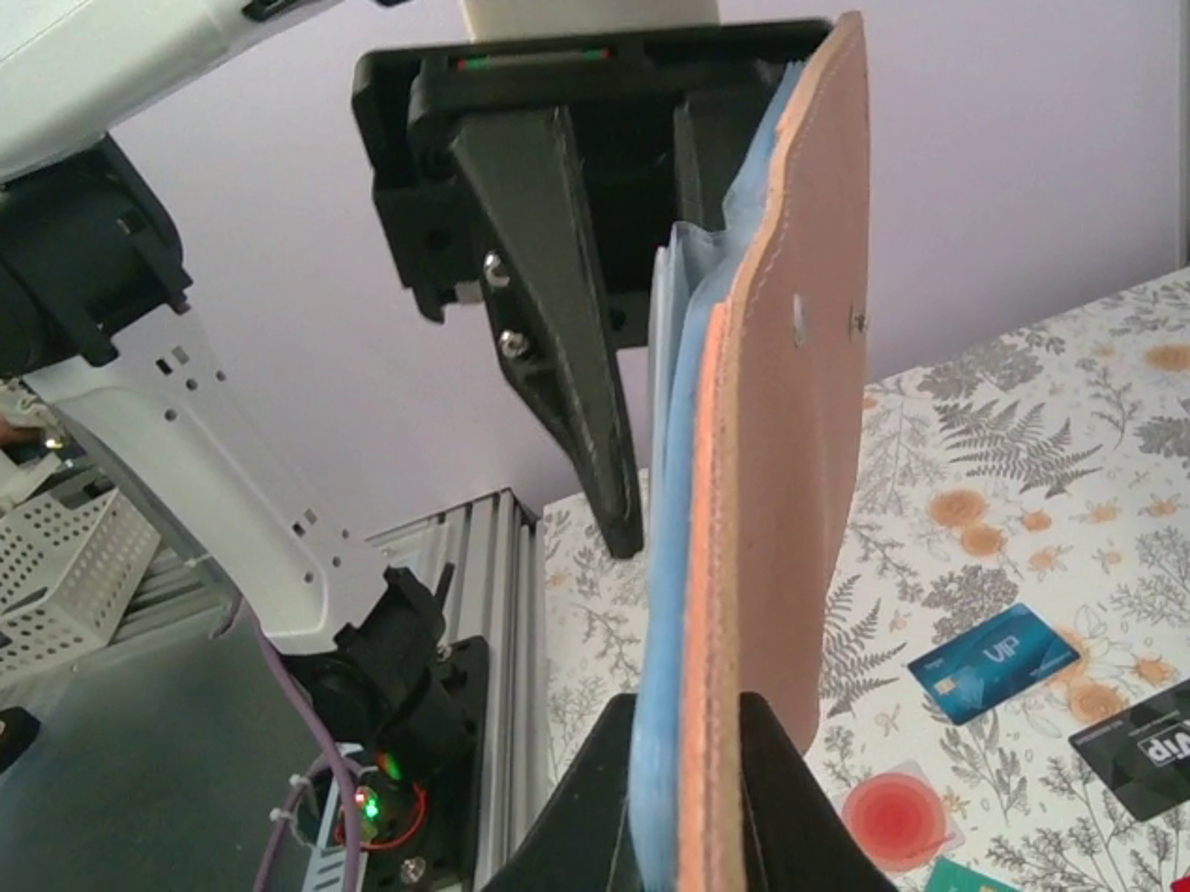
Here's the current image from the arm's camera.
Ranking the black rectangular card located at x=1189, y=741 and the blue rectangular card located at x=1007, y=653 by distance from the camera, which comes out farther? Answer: blue rectangular card
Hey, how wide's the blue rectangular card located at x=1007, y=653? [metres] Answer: 0.05
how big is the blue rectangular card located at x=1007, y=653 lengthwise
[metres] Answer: 0.08
